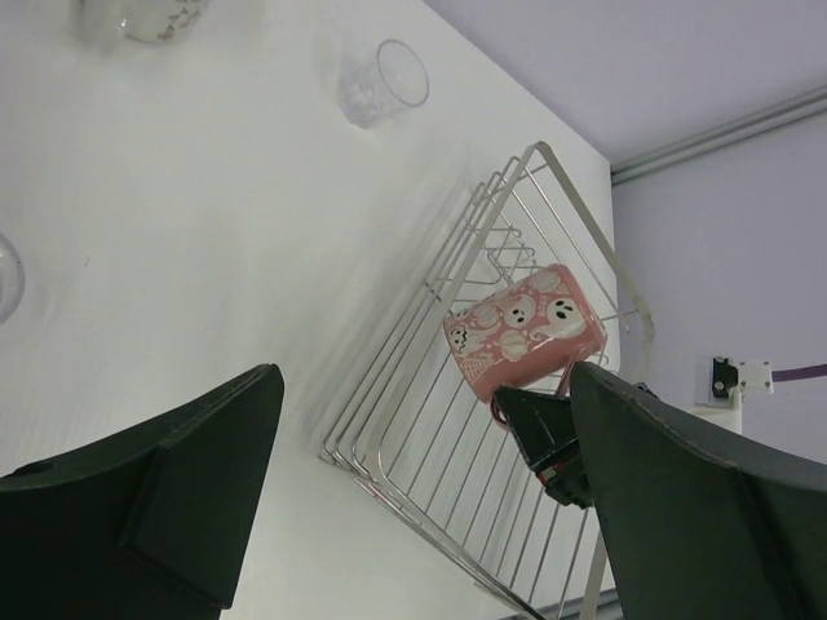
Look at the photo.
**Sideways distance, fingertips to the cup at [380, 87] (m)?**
Left: 0.040 m

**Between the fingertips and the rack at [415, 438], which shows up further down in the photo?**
The rack at [415, 438]

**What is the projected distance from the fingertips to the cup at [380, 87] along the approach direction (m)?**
0.361 m

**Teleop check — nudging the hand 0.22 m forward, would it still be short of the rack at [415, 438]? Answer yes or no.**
No

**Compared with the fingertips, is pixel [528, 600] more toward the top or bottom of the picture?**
Bottom

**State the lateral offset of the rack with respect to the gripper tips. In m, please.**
Left: 0.007 m

